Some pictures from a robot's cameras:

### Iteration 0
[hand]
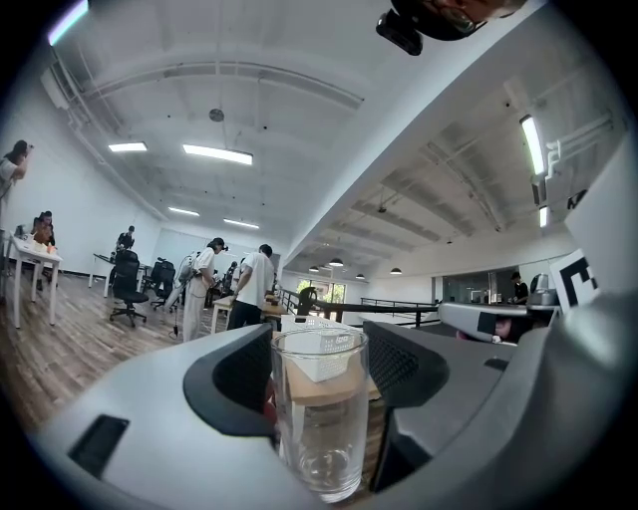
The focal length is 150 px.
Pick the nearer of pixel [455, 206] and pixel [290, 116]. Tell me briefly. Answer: Pixel [290, 116] is the nearer one.

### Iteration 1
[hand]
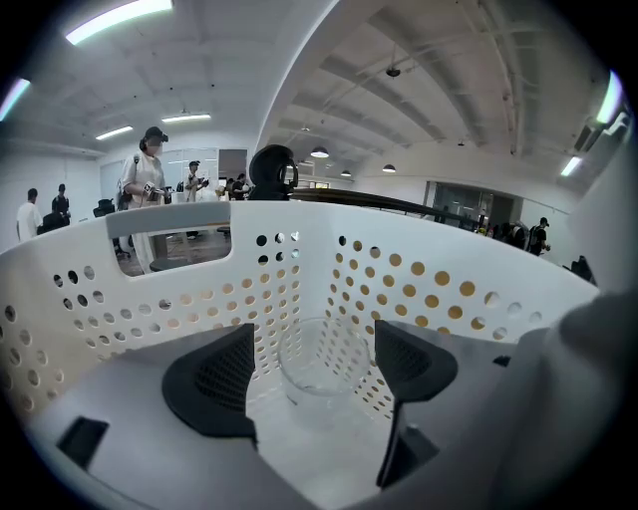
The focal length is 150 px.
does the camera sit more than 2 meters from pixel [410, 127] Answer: yes
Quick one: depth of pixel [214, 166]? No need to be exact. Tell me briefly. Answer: It's about 3.9 meters away.

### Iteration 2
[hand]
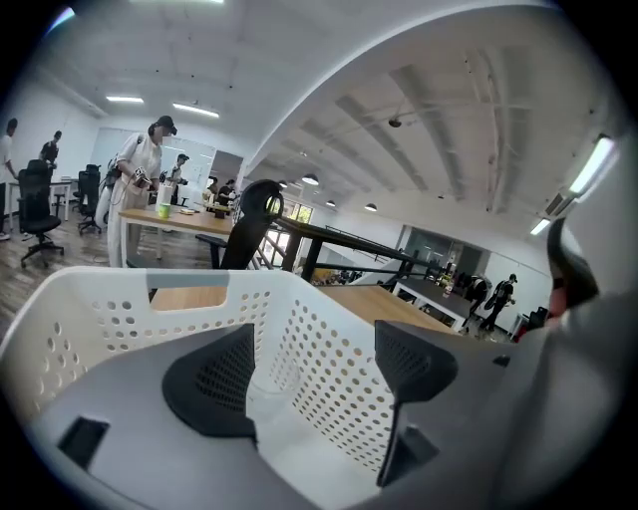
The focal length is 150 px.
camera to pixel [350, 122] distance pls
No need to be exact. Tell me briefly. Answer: Roughly 3.1 meters from the viewpoint.
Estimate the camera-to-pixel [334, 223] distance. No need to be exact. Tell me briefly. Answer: Looks like 7.8 meters.
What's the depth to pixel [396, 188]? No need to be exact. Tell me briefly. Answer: I'd say 6.2 meters.
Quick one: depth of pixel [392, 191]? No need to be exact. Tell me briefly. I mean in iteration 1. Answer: Around 6.1 meters.
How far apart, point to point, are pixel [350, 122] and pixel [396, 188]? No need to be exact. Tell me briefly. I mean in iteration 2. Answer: About 4.2 meters, straight-line.
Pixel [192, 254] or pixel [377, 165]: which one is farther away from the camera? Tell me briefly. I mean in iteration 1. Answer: Pixel [377, 165] is farther.
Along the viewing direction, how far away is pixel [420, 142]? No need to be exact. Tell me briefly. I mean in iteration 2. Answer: Somewhere near 2.9 meters.
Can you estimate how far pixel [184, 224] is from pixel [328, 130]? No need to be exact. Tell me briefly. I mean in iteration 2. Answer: approx 4.7 meters
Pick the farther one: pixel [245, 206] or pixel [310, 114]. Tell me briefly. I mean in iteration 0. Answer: Pixel [245, 206] is deeper.
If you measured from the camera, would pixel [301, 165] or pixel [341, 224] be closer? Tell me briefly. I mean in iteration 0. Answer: That would be pixel [301, 165].
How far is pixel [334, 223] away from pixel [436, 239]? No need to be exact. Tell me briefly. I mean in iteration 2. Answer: They're about 4.9 meters apart.
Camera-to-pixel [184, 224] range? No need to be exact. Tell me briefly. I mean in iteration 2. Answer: 1.0 meters.
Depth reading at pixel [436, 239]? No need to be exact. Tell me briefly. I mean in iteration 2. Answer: Maybe 5.5 meters.
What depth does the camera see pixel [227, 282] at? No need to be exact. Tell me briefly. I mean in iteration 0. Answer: 5.0 meters from the camera.
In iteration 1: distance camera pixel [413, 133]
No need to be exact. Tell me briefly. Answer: Maybe 4.1 meters.
